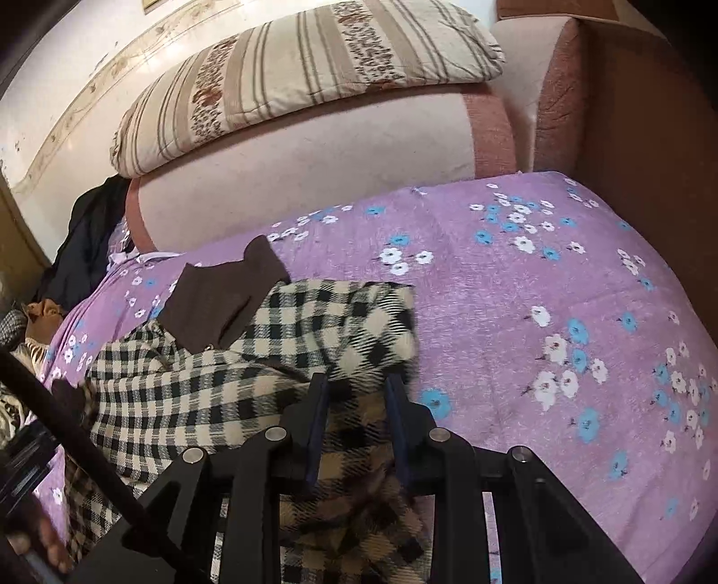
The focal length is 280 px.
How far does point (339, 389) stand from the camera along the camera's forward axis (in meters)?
0.124

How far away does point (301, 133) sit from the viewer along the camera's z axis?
366 mm

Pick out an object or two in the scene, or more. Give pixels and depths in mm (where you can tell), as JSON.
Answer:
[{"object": "purple flowered bed cover", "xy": [539, 279], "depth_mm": 227}, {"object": "striped pillow", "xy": [296, 77], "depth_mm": 302}, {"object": "black-and-cream checked garment", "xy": [189, 395], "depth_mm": 180}, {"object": "brown collar", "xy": [220, 297], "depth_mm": 286}, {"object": "brown armrest", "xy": [628, 135]}]

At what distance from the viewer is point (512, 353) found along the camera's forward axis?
0.188 meters

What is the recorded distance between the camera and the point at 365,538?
0.377 feet

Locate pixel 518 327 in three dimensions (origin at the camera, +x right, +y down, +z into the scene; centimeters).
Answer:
(13.6, 1.5, 20.1)

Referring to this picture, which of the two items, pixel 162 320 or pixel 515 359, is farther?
pixel 162 320

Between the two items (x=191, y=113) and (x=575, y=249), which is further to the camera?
(x=191, y=113)

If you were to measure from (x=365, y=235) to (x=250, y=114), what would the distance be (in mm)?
272

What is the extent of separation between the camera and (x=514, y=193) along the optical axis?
1.129ft

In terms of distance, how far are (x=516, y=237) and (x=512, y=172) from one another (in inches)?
9.49

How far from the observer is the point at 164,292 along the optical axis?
0.369 meters

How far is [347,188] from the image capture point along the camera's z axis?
1.371 feet

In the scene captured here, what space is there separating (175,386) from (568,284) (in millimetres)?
379

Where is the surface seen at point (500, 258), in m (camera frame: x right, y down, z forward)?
(0.151, -0.053, 0.256)

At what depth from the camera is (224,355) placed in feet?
0.726

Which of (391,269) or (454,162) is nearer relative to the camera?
(391,269)

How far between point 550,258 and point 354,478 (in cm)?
28.1
